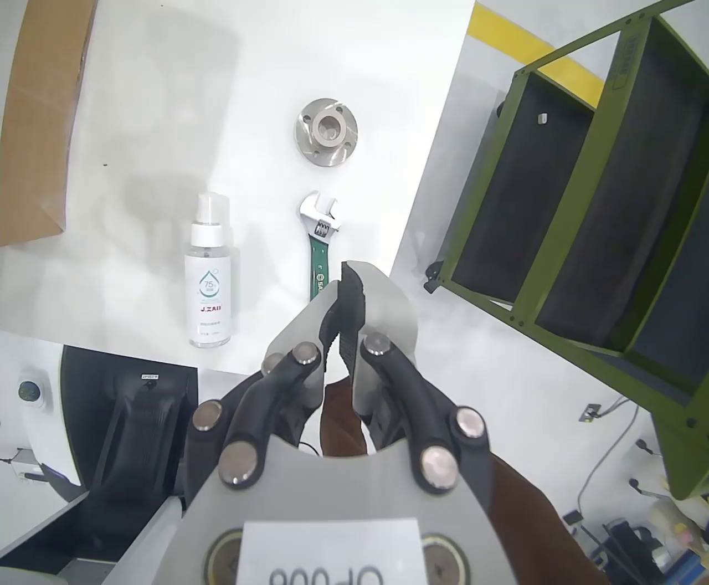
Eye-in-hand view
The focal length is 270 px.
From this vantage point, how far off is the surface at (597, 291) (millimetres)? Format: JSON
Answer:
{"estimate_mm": 592}
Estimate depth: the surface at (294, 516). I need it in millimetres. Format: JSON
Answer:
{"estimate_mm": 49}
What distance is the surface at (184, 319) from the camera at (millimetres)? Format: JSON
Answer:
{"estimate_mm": 278}
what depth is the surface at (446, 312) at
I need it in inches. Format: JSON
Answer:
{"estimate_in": 40.6}
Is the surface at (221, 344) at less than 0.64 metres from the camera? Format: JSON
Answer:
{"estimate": true}
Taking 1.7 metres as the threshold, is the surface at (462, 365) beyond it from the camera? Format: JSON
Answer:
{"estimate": false}
